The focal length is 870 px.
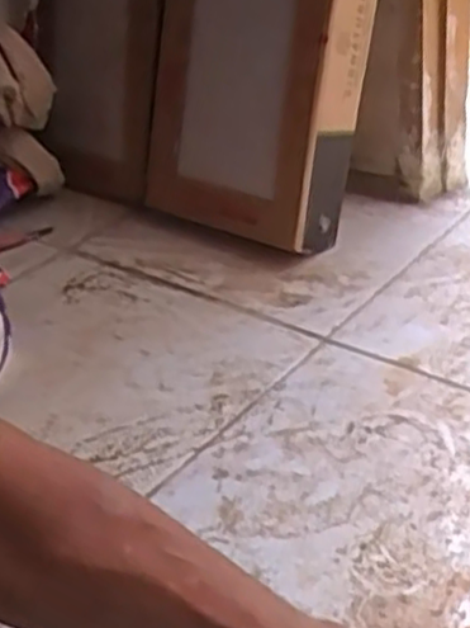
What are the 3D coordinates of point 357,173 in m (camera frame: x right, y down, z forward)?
(0.165, -0.189, 1.168)

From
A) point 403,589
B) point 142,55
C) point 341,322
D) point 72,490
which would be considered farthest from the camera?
point 142,55

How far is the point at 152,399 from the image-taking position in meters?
0.854

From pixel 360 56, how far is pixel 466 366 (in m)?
0.381

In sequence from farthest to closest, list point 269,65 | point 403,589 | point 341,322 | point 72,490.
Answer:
point 269,65
point 341,322
point 403,589
point 72,490

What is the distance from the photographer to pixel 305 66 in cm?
99.7

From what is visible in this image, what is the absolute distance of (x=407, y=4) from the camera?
0.997 meters

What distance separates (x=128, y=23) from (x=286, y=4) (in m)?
0.262

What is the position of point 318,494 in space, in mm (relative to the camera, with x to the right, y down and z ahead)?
(69, 149, 717)

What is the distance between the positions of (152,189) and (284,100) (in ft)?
0.785

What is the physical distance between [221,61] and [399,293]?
1.230 ft

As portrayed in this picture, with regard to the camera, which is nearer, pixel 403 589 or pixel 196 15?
pixel 403 589

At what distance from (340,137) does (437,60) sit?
0.172 metres

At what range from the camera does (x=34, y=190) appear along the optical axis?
1.213 meters

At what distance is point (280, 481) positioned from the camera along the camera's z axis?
73.5 cm

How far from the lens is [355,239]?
1.091 m

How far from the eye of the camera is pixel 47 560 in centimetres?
39.1

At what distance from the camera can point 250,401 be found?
2.738 ft

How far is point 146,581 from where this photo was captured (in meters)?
0.399

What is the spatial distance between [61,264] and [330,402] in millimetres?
453

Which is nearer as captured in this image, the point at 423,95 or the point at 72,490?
the point at 72,490

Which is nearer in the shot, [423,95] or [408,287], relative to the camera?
[408,287]

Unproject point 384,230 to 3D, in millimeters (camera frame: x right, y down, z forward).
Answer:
(190, -106, 1102)
